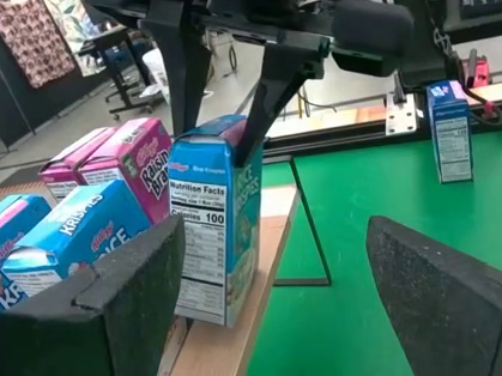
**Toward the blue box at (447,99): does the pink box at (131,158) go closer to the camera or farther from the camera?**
Farther.

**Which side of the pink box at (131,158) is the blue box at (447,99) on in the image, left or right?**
Right.

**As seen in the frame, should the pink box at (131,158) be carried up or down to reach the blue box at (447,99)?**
Up.

